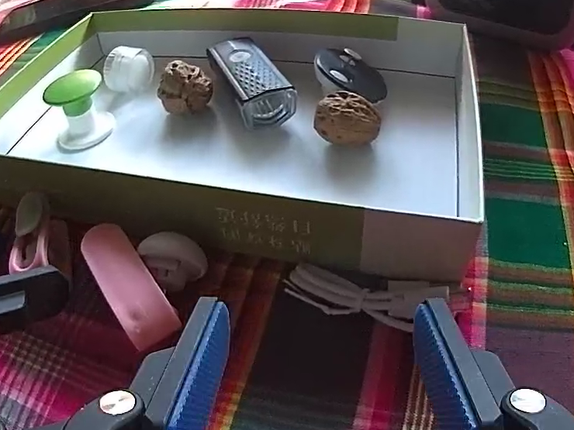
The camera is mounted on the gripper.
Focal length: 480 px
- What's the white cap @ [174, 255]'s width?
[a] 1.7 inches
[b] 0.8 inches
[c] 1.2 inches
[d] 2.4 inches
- b
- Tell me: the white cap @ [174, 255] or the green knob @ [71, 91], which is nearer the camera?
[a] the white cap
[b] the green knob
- a
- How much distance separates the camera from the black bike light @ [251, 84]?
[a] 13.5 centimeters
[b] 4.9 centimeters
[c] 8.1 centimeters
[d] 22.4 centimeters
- d
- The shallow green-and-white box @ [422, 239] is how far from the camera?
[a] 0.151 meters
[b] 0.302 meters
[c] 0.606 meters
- a
